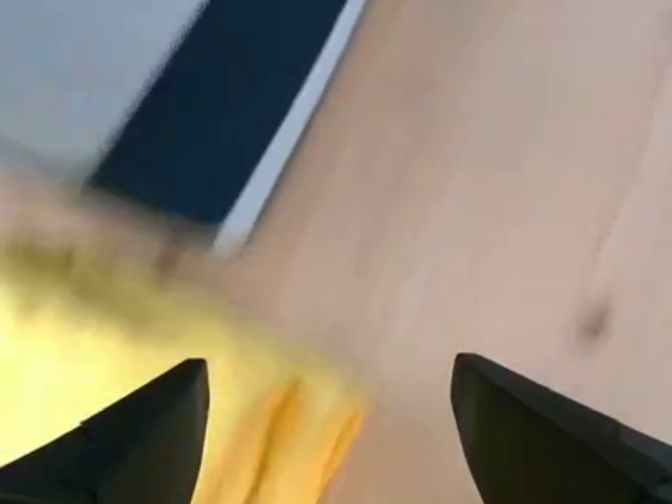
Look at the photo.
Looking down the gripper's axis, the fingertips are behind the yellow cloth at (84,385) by 7.5 centimetres.
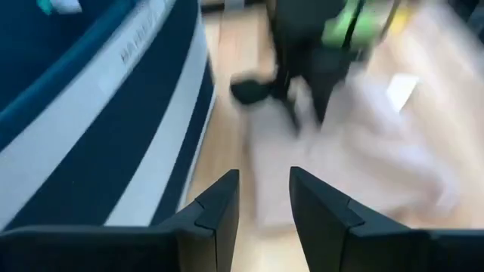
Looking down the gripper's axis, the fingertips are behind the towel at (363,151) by 20.8 centimetres.
